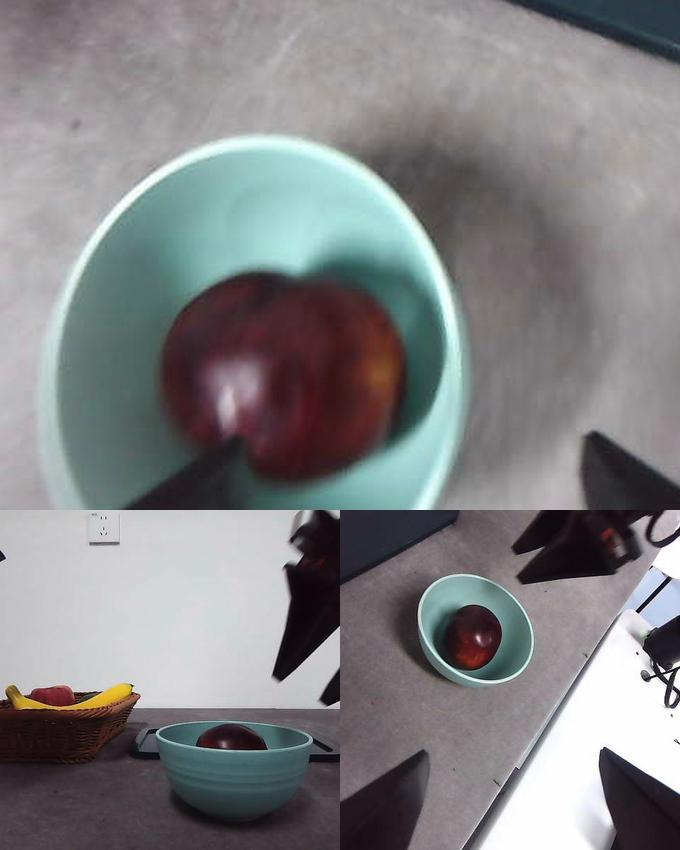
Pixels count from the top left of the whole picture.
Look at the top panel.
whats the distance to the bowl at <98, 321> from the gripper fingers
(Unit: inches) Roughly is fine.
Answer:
5in
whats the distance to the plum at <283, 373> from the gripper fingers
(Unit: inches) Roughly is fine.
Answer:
2in
